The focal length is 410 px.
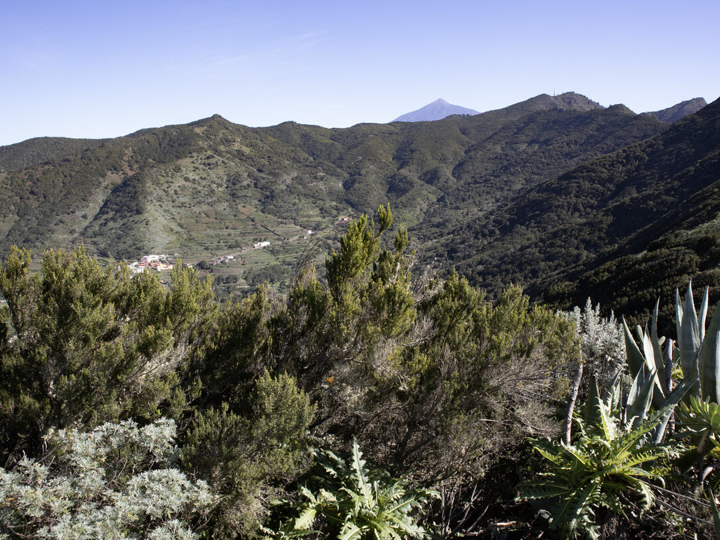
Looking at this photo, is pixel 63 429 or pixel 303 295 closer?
pixel 63 429

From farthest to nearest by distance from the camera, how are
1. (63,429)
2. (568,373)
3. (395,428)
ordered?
(568,373)
(395,428)
(63,429)

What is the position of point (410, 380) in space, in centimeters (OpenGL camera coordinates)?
(64, -138, -511)

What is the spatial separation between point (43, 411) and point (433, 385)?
166 inches

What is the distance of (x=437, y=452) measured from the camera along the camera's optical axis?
4.62m

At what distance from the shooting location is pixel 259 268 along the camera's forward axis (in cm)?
7045

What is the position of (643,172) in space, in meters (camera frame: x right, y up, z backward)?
(45.84, 15.77, -63.12)

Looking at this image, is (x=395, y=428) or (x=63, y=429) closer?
(x=63, y=429)

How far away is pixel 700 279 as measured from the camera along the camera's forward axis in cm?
1808

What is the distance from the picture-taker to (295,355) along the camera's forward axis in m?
5.66

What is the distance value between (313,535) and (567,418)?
7.35 feet

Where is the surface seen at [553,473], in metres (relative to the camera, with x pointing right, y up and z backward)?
(1.32, -1.38, -2.70)

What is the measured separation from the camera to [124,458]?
3999 millimetres

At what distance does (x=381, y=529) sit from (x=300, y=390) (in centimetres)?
212

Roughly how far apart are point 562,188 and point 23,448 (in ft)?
255

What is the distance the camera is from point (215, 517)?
4.09m

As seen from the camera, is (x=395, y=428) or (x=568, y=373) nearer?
(x=395, y=428)

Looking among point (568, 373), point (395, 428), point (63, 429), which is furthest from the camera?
point (568, 373)

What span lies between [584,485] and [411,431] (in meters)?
2.67

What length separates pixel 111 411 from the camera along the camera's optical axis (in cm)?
462

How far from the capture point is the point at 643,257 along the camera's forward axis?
24819 millimetres

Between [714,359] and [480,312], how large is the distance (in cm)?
334

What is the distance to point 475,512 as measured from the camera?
3.75 metres
